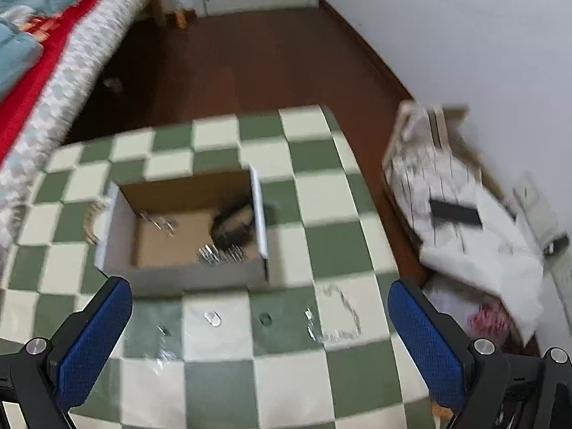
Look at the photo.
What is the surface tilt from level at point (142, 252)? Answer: 2 degrees
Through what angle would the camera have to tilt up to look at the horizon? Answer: 56 degrees
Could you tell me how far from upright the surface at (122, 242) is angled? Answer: 1 degree
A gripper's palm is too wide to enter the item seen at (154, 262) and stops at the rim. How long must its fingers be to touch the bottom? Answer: 70 mm
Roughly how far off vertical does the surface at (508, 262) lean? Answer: 72 degrees
